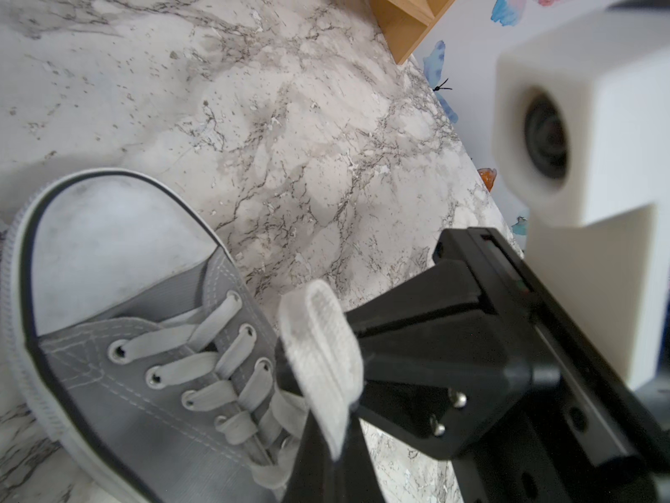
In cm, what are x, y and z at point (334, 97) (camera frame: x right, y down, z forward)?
(0.0, -15.9, 31.6)

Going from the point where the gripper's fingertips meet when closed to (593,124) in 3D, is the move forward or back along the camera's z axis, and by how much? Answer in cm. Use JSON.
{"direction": "back", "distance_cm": 5.3}

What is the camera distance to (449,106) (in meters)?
0.582

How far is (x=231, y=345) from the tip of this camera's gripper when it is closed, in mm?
51

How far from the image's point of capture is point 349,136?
31.1 cm

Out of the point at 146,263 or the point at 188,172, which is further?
the point at 188,172

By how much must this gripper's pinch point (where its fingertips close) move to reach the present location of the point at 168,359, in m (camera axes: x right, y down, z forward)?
(-0.064, -0.012, 0.015)

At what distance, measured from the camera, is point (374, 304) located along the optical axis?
10.1 cm

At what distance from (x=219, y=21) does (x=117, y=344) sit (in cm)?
25.6

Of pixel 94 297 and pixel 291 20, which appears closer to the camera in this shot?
pixel 94 297

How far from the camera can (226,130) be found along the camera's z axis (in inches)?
8.27

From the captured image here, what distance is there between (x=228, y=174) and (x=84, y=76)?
89 mm

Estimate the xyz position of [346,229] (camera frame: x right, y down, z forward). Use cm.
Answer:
(1.1, -1.8, 26.2)

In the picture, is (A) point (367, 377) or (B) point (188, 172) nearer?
(A) point (367, 377)

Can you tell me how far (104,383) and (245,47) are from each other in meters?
0.259

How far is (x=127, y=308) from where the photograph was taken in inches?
4.15

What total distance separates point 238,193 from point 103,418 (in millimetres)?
138

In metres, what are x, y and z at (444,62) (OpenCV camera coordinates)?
(0.211, -0.341, 0.554)

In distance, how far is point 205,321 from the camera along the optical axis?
0.117 m

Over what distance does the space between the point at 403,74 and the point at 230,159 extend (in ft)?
1.246

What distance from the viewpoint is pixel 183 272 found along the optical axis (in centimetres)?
12.0

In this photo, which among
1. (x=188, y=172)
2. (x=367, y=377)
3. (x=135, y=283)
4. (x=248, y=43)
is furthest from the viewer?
(x=248, y=43)

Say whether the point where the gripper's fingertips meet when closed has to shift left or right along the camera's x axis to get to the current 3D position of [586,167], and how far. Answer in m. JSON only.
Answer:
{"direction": "right", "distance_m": 0.040}

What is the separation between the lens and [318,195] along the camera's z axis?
9.88 inches

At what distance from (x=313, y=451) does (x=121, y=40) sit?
0.243 meters

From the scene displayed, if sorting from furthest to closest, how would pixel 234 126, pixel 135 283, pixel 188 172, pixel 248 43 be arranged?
pixel 248 43 > pixel 234 126 > pixel 188 172 > pixel 135 283

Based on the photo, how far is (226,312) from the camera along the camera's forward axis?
0.404 feet
